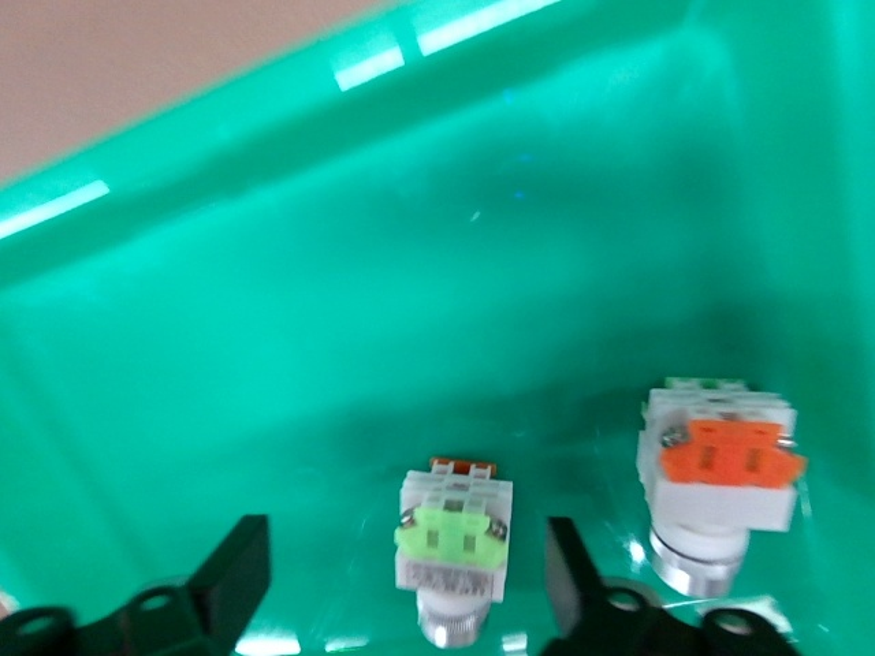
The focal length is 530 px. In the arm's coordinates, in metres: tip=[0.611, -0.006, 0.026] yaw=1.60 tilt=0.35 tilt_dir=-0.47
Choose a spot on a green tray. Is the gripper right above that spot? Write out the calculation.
Green tray: at (451, 228)
Where the gripper would land: (414, 515)
Offset right in the picture ≈ 0.009 m
Offset up in the picture ≈ 0.088 m
Picture right, in the arm's axes = (cos(yaw), sin(yaw)) = (cos(1.60), sin(1.60)) = (-0.029, 1.000)
Picture up, in the arm's axes = (-sin(yaw), cos(yaw)) = (-1.000, -0.029)
Move = offset right × picture right + offset up × picture up = 0.009 × (-0.029, 1.000) + 0.088 × (-1.000, -0.029) = (-0.088, 0.006) m
New position = tip + move = (0.611, -0.006) + (-0.088, 0.006) = (0.523, 0.000) m
Length of the move = √((-0.088)² + 0.006²) = 0.088 m
Lined up (within 0.02 m)? 0.088 ≥ 0.02, so no
